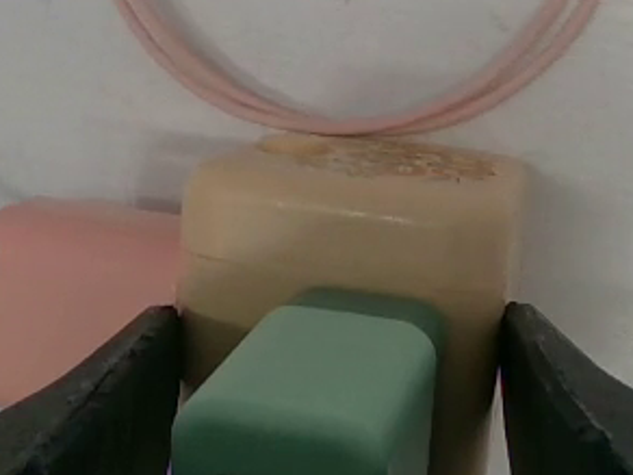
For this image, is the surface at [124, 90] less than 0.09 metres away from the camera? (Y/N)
N
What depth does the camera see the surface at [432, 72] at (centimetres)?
18.2 centimetres
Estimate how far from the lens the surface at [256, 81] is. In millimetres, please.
193 millimetres
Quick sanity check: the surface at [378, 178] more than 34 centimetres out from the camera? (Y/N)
N
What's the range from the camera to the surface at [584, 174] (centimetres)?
17.8 centimetres
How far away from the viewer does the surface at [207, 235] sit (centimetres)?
14.0 centimetres
